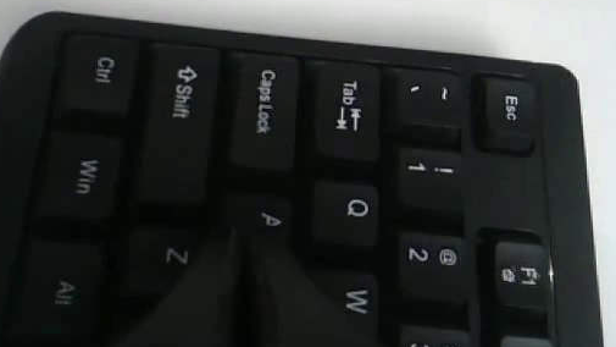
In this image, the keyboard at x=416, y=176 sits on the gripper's right.
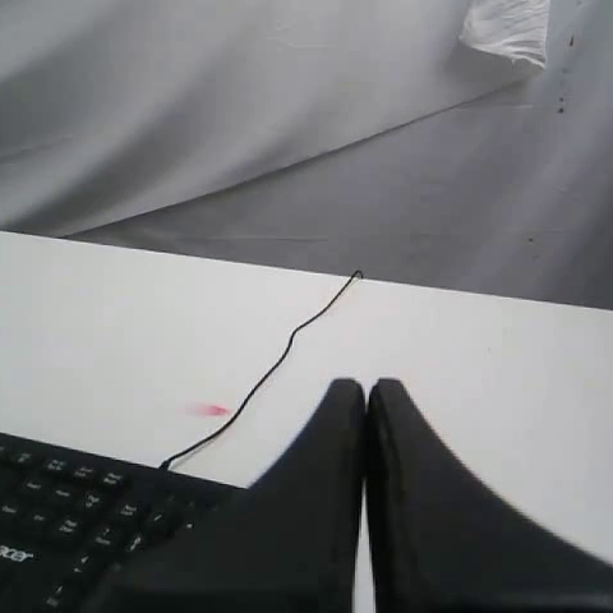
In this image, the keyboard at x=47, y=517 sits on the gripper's left.
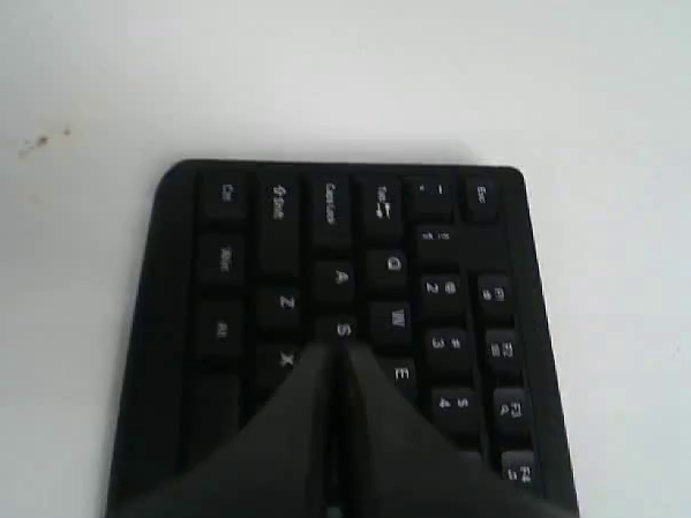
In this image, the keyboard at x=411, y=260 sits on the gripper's right.
